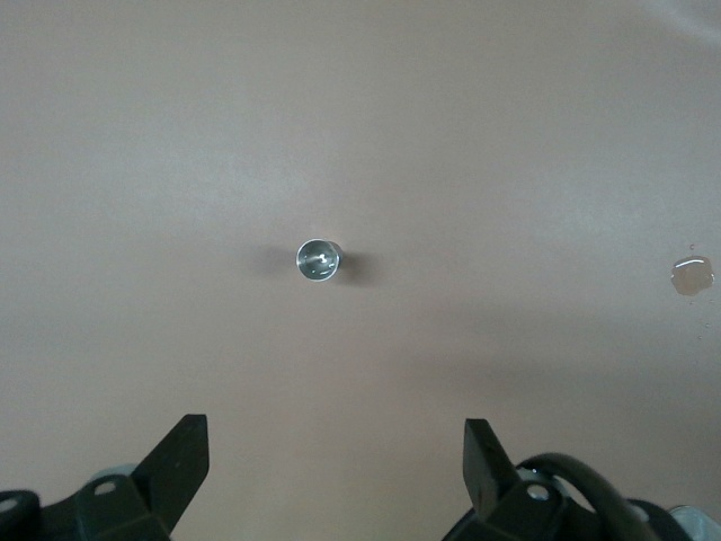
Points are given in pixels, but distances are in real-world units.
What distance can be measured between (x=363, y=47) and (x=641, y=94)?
0.381 meters

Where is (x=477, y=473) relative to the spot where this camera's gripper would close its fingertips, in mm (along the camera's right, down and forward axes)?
(46, 1, -26)

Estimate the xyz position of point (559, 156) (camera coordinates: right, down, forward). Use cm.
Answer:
(26.7, -16.3, 59.4)

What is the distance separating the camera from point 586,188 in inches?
23.54

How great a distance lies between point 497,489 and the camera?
4.61 inches

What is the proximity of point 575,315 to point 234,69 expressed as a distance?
0.580 metres

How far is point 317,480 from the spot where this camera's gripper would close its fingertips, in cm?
53.6

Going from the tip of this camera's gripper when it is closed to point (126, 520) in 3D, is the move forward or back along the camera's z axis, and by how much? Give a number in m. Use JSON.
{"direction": "back", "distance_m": 0.073}

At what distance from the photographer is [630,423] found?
0.629m

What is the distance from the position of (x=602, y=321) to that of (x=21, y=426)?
2.803 feet

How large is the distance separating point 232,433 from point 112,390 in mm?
186

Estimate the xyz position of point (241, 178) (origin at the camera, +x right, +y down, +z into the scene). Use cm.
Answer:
(-16.8, -13.3, 60.0)

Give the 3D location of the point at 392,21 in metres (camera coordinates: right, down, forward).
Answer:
(0.038, -0.338, 0.579)

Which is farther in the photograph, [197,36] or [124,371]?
[124,371]

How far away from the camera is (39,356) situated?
0.626 metres

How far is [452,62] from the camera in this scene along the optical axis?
583 mm

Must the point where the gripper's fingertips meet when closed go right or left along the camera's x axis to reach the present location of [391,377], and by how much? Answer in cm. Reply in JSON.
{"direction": "right", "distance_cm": 5.0}

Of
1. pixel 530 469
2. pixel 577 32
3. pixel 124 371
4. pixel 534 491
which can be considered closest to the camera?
pixel 534 491

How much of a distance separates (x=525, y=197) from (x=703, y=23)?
32.1 centimetres

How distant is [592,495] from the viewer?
0.151 meters

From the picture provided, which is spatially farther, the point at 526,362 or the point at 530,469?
the point at 526,362

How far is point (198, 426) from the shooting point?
14.5cm

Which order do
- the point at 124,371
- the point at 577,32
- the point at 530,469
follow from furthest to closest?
1. the point at 124,371
2. the point at 577,32
3. the point at 530,469

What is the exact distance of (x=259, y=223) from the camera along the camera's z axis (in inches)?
23.85

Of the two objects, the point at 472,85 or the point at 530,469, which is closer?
the point at 530,469

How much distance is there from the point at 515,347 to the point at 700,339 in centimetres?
26.4

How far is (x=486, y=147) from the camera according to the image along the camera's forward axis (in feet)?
1.947
